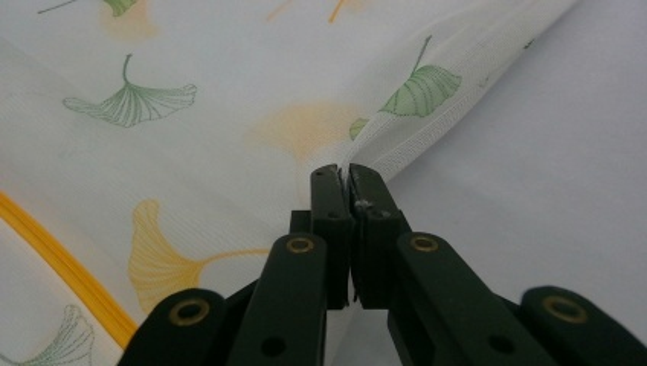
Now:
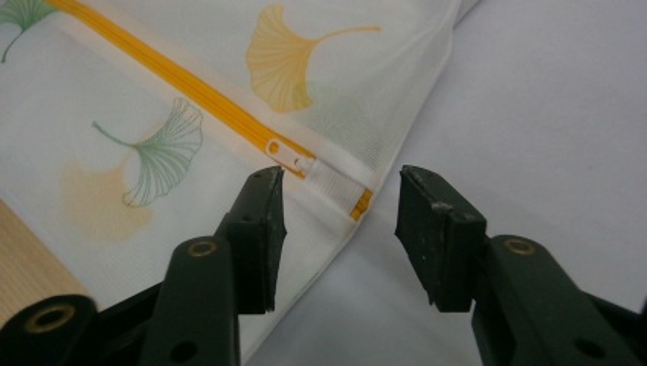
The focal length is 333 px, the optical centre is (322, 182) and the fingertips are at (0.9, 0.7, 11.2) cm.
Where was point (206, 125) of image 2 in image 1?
[96, 346]
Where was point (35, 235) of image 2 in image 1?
out of view
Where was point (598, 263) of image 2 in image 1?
out of view
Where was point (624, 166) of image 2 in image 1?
out of view
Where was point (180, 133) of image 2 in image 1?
[69, 357]
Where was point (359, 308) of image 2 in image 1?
out of view
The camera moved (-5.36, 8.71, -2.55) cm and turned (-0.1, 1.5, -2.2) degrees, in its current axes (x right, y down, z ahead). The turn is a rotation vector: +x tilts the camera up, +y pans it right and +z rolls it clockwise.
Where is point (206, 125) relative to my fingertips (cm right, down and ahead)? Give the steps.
Match in image 1: (96, 346)
Lens distortion: small
Corrected for the turn = (96, 346) rotated by (0.1, -1.5, 2.2) degrees = (77, 339)
Parallax in y = 339 - 125 = 214 px
Pixels from centre = 339 - 182 = 157 px
Depth = (focal length * move down - pixels from centre * move ahead) / parallax = (333 * 8.71 - 157 * (-2.55)) / 214 = (2900.43 - (-400.35)) / 214 = 3300.78 / 214 = 15.4 cm
Right of the camera = (x - centre x) * depth / focal length = (206 - 322) * 15.4 / 333 = -5.4 cm
Down from the camera = (y - centre y) * depth / focal length = (125 - 182) * 15.4 / 333 = -2.6 cm
Offset = (right, down, depth) - fingertips = (-5.4, -2.6, 15.4) - (0.9, 0.7, 11.2) = (-6.3, -3.3, 4.2) cm
Between the fingers? no
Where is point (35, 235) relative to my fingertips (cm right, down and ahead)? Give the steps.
Match in image 1: out of view, so can't triangulate
Estimated depth ~ 17.1 cm
Right of the camera ~ -14.9 cm
Down from the camera ~ 2.8 cm
Offset = (right, down, depth) - fingertips = (-14.9, 2.8, 17.1) - (0.9, 0.7, 11.2) = (-15.8, 2.1, 5.9) cm
Between the fingers? no
